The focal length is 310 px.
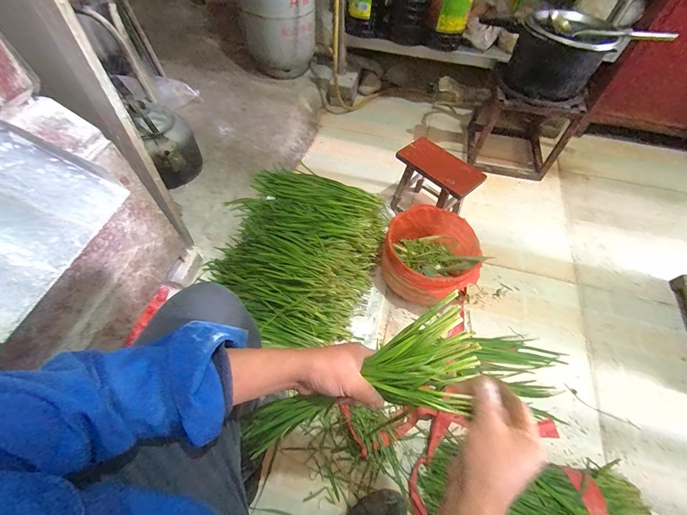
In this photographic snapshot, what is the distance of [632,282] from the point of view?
102.0cm

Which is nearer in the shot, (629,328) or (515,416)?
(515,416)

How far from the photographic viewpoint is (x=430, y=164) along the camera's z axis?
39.54 inches

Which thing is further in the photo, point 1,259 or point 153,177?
point 153,177

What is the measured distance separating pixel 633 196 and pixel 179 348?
5.594 feet

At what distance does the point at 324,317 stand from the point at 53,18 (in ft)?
2.703

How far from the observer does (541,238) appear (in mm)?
1162

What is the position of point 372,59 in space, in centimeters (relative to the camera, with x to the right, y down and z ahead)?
(14.3, -98.1, 152.8)

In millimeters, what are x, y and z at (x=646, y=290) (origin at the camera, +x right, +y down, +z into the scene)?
(982, 108, 1003)

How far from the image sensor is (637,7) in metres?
1.105

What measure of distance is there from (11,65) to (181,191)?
0.672 metres

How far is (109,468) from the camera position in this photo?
0.377 m

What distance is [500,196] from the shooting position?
127.7 cm

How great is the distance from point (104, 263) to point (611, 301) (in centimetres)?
142.2

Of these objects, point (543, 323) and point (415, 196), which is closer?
point (543, 323)

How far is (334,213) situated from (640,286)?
1.037m

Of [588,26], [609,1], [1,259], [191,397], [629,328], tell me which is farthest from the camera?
[609,1]

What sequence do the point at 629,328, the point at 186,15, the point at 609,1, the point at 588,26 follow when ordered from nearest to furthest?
the point at 629,328 → the point at 588,26 → the point at 609,1 → the point at 186,15

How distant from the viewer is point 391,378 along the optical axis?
402 mm

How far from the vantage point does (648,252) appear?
1.101 metres

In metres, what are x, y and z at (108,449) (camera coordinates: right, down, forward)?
(-0.249, 0.203, 0.328)

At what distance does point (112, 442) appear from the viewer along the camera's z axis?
12.93 inches

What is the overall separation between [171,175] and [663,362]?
1.636 metres
